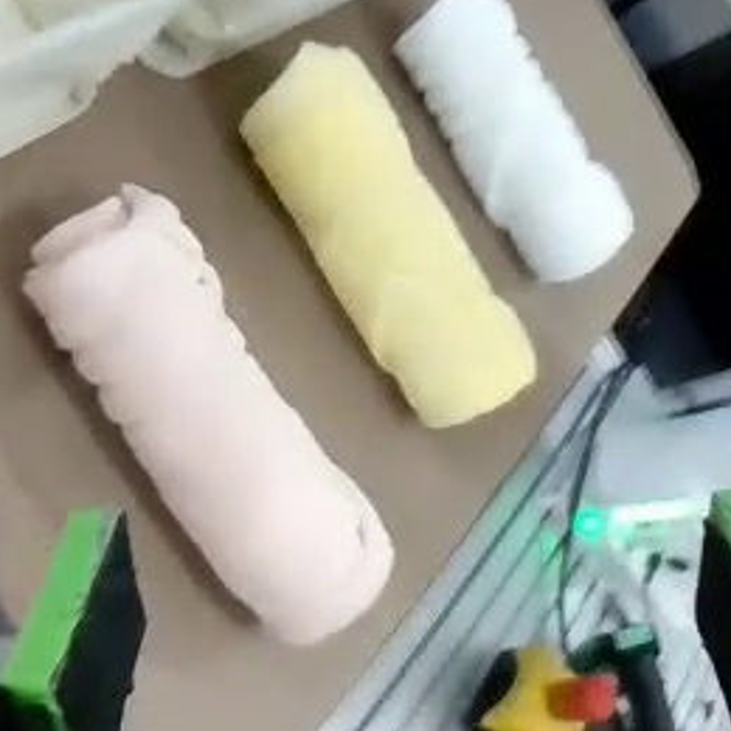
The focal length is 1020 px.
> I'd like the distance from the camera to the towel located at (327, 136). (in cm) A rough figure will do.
53 cm
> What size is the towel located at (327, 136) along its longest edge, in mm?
214 mm
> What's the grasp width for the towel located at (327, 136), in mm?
73 mm
